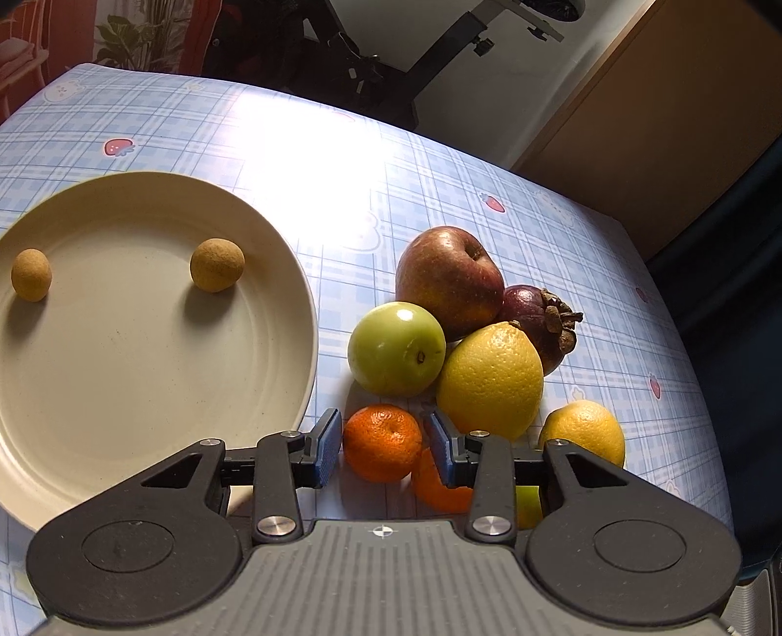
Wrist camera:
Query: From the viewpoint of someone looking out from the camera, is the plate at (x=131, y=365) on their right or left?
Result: left
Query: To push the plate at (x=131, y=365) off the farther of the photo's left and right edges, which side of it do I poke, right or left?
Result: left
